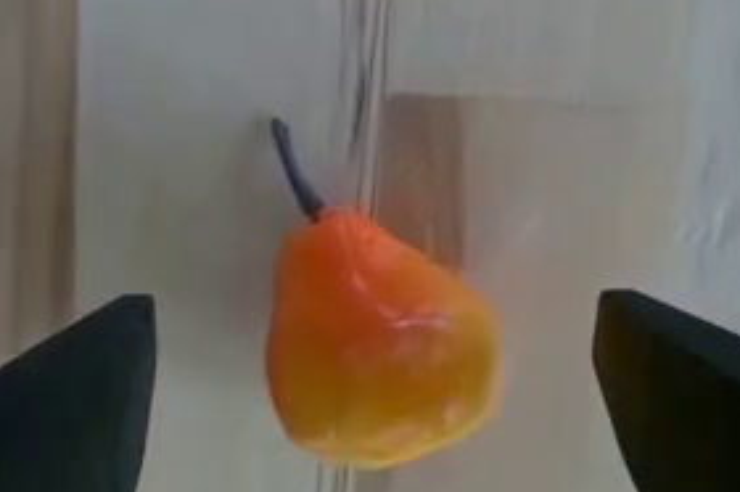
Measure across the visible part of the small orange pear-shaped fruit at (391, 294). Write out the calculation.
Physical size ≈ 2.6 cm
Opposite edges: (277, 292), (478, 297)
Size in the image = √((478 - 277)² + (297 - 292)²) = 201 px
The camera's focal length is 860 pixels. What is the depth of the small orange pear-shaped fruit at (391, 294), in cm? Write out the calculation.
Depth = focal length · physical size / size in the image = 860 · 2.6 / 201 = 11.1 cm
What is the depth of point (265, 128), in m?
0.123
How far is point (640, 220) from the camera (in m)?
0.127
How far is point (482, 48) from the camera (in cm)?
12.2
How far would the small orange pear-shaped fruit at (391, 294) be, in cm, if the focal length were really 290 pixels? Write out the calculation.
Depth = focal length · physical size / size in the image = 290 · 2.6 / 201 = 3.8 cm
